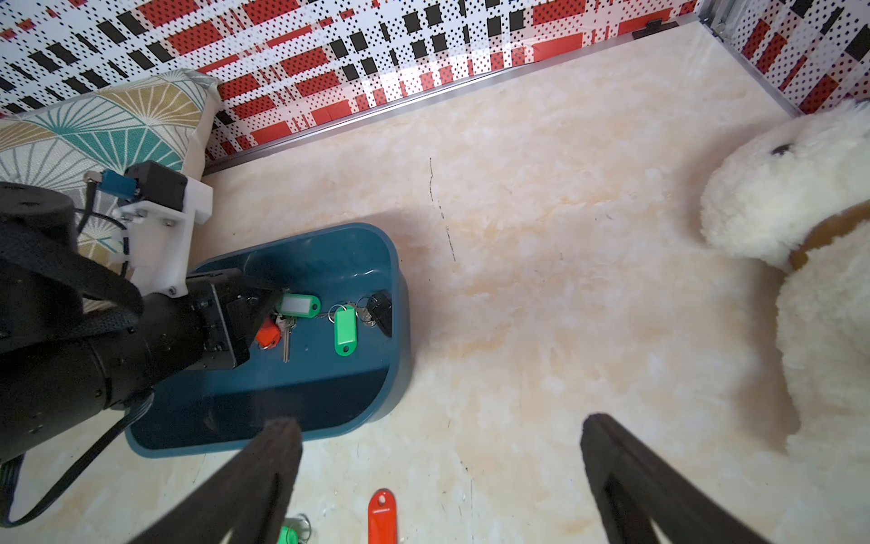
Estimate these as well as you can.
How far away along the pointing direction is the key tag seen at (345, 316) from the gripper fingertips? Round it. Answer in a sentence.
The forward offset of the key tag seen at (345, 316) from the gripper's fingertips along the tool axis is 0.19 metres.

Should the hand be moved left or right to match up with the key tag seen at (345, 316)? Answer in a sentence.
The lateral correction needed for the key tag seen at (345, 316) is to the left.

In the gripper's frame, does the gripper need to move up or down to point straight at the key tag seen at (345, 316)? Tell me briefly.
It's down.

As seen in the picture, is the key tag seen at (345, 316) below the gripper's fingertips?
No.

